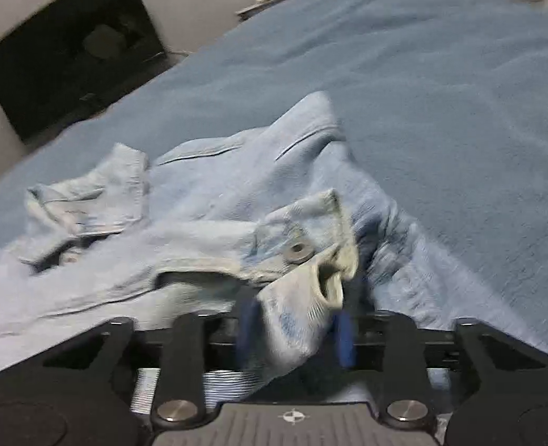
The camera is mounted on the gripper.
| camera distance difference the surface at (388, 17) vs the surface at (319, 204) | 13 in |
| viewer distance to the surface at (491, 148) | 10 in |
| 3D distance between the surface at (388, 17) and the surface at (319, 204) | 18 in |
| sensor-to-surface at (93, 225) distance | 16 in |
